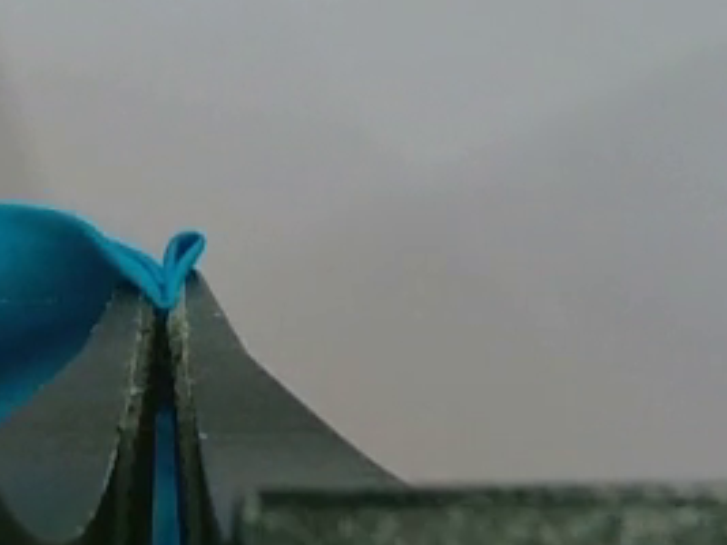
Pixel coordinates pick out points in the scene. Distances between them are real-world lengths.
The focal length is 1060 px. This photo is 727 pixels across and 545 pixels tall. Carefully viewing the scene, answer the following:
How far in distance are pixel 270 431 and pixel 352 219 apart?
75.2 cm

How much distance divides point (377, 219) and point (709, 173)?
237 millimetres

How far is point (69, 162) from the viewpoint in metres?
0.915

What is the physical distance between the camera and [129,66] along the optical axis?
0.867 meters

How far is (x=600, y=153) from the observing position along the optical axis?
76.8 cm

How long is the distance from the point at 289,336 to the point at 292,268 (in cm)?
6.0

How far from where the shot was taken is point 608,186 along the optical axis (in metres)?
0.774

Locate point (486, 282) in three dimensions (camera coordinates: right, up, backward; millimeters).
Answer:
(89, -5, -826)

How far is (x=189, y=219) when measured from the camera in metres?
0.893

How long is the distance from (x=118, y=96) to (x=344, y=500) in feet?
2.895

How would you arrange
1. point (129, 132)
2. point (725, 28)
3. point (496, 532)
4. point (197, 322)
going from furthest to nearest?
point (129, 132) → point (725, 28) → point (197, 322) → point (496, 532)

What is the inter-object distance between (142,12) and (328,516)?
0.861 metres

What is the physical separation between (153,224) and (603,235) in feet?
1.207

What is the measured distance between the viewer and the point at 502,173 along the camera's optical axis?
795 millimetres

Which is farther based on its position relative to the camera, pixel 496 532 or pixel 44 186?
pixel 44 186

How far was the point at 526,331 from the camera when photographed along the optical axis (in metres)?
0.828

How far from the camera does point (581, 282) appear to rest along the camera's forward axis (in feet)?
2.629

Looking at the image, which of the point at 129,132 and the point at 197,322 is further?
the point at 129,132

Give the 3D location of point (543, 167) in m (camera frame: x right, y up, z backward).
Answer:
(0.126, 0.076, -0.784)

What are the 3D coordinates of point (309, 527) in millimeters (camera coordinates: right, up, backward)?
(-2, -8, -36)

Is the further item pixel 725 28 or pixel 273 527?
pixel 725 28

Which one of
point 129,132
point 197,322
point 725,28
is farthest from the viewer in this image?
point 129,132

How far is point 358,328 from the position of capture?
87.3cm
